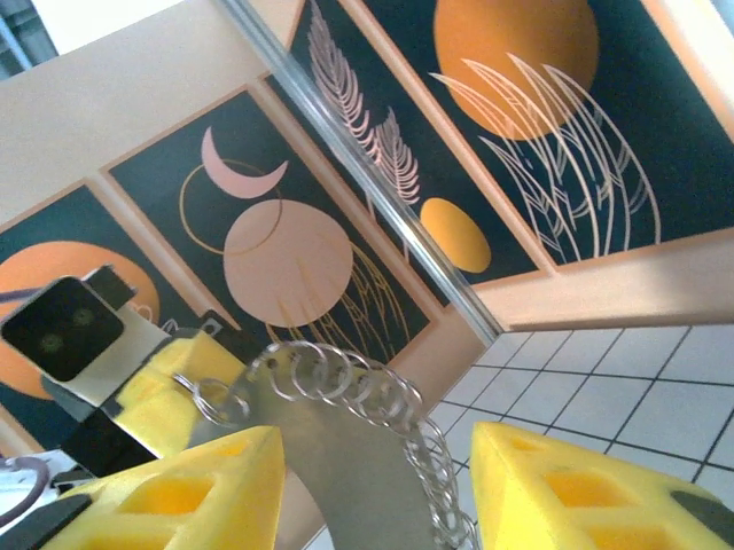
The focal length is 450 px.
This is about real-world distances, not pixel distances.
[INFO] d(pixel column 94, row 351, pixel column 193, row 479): 19.1 cm.
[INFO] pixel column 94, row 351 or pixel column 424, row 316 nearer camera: Pixel column 94, row 351.
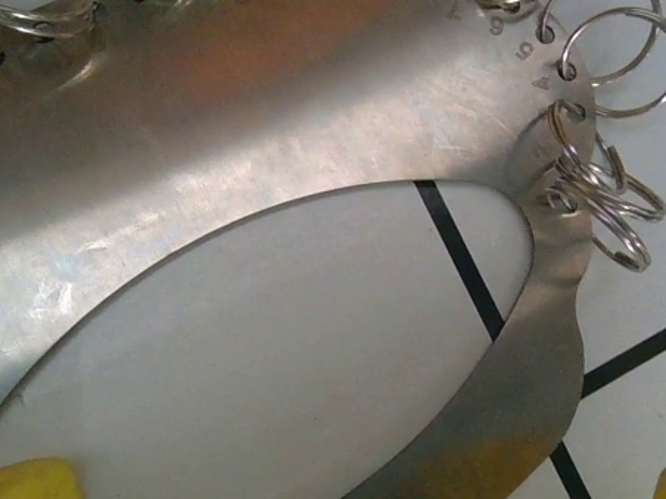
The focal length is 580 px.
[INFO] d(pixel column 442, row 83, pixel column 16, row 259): 8.6 cm.
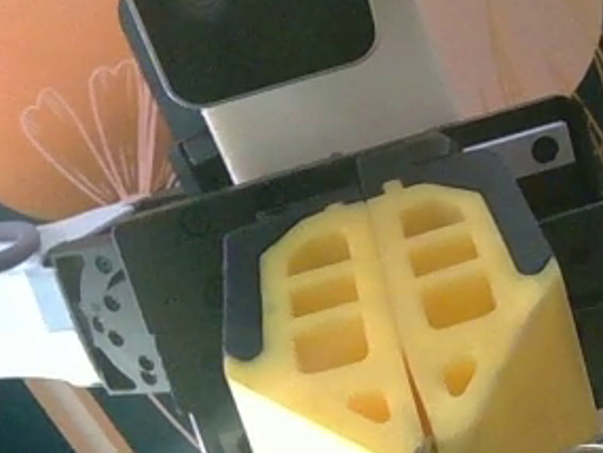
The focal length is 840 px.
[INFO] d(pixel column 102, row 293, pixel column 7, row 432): 58.5 cm.
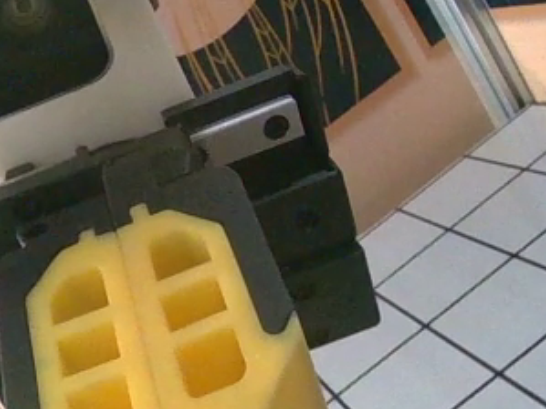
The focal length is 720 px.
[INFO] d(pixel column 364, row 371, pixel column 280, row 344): 55.5 cm.
